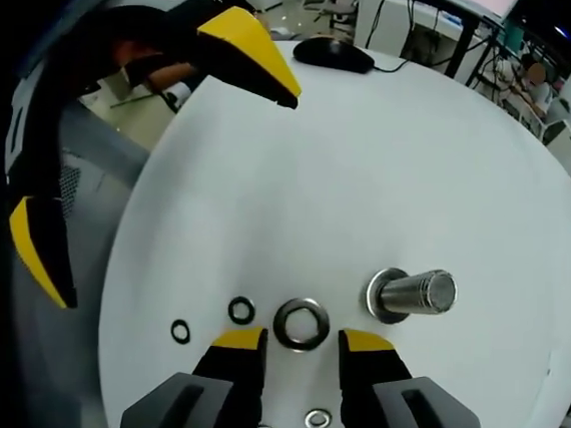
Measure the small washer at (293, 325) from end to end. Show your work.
Real size ≈ 3.5 cm
Edges: (273, 325), (329, 325)
Apparent size = 329 − 273 = 56 px
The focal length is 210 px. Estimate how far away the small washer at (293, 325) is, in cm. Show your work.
Depth = focal length × real size / apparent size = 210 × 3.5 / 56 = 13.1 cm
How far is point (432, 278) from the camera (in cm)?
7.1
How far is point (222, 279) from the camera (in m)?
0.14
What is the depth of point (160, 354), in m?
0.12
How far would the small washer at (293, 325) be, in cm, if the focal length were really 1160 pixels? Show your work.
Depth = focal length × real size / apparent size = 1160 × 3.5 / 56 = 72.5 cm
